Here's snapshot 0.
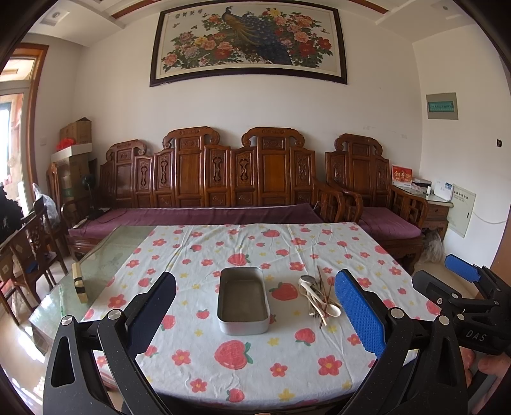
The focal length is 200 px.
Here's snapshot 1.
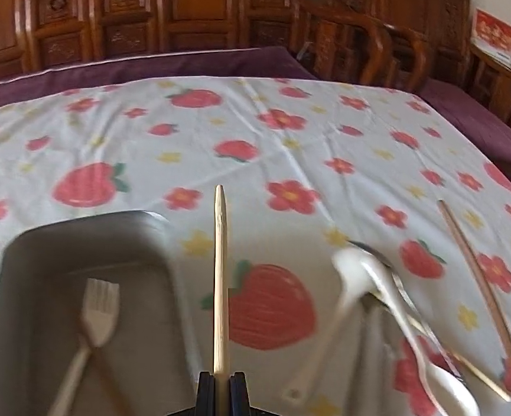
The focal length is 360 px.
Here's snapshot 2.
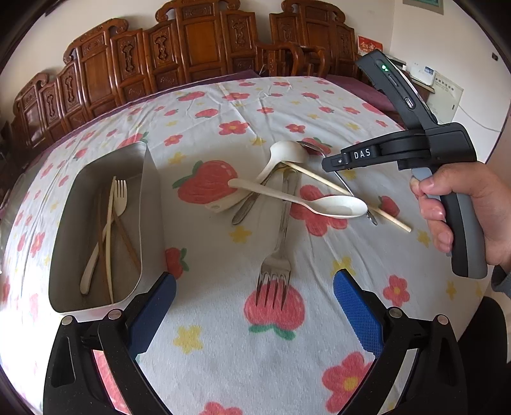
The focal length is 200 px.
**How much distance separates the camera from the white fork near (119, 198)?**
0.21 metres

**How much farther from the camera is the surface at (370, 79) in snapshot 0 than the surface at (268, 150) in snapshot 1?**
0.87 metres

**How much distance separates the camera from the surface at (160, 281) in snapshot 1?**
0.27 metres

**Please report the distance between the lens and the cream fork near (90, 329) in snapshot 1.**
0.22 metres

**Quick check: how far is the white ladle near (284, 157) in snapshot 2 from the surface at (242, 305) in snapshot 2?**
0.18 metres

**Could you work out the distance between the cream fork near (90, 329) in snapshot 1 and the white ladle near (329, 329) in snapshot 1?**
0.17 metres

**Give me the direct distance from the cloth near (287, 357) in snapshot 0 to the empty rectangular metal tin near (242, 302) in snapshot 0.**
0.21 metres

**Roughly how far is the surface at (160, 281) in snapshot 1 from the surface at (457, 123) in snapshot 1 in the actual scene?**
0.96 metres

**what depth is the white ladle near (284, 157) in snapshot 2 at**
0.24 metres

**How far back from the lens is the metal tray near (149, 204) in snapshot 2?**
0.17 metres

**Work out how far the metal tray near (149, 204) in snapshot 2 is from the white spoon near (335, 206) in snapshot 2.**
0.19 metres

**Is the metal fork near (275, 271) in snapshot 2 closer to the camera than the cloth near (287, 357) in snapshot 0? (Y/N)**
Y

